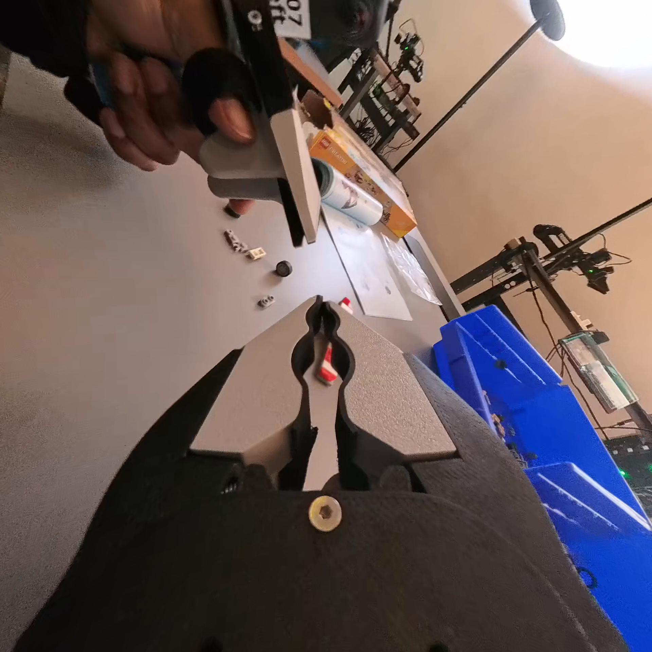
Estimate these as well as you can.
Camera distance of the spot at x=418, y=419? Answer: It's roughly 7.3 cm from the lens.
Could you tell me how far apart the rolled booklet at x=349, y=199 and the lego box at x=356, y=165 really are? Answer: It comes to 11.9 cm.
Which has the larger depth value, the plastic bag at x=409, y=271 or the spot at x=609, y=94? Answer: I'd go with the spot at x=609, y=94.
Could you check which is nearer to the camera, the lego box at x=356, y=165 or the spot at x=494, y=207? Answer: It looks like the lego box at x=356, y=165 is nearer.
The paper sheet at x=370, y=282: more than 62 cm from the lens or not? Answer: no
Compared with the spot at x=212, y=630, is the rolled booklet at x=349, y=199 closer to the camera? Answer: no
